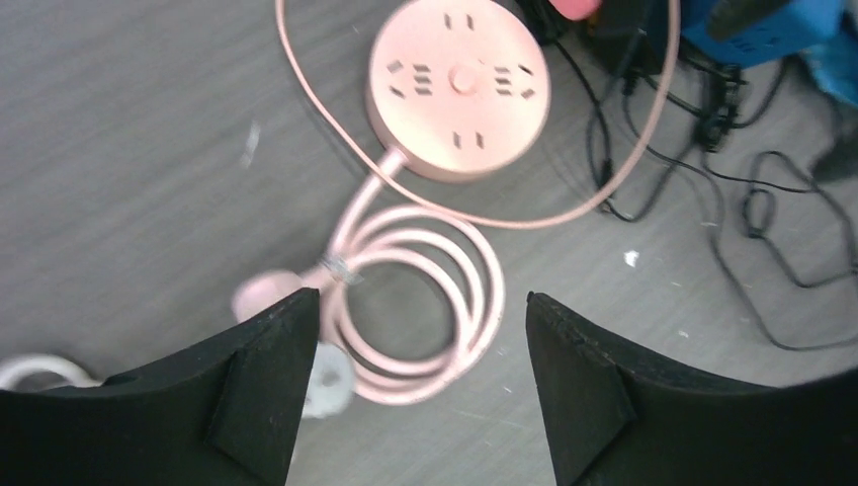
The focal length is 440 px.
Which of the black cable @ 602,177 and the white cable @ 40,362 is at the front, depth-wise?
the white cable
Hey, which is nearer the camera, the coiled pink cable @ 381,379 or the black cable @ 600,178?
the coiled pink cable
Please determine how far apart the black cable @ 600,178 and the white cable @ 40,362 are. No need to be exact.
13 in
